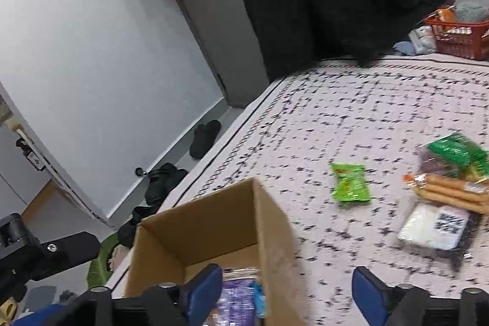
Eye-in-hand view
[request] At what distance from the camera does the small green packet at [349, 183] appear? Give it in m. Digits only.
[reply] 0.353
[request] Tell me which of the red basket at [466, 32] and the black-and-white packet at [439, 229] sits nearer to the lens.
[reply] black-and-white packet
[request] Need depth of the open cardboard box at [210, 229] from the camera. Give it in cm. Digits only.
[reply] 33.9
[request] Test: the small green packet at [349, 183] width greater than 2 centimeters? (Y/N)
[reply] Y
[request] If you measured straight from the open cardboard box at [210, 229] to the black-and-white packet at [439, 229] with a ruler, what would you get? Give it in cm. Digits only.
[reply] 23.6
